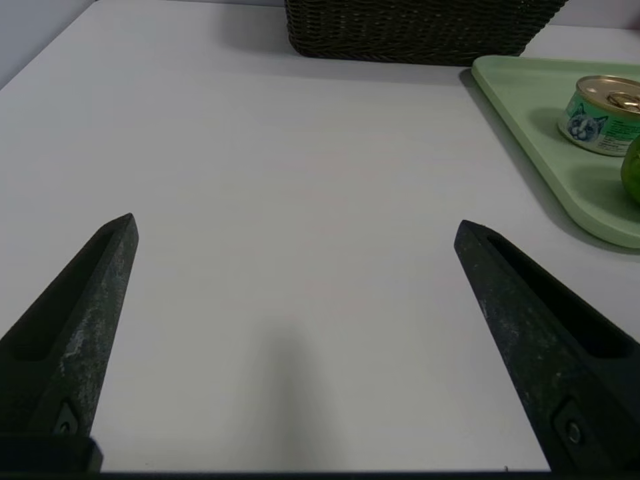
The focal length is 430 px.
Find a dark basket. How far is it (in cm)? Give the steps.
Pixel: (439, 32)
Opposite edges: (289, 33), (537, 33)
Size in pixels = 537 - 289 = 248 px
True size: about 23.6 cm
Depth = focal length * true size / size in pixels = 430 * 23.6 / 248 = 40.9 cm
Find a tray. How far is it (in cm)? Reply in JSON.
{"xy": [527, 84], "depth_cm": 40.9}
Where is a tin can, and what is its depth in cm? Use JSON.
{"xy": [617, 105], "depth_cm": 31.0}
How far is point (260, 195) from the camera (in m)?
0.274
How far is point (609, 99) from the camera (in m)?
0.315
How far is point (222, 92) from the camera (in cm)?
37.3
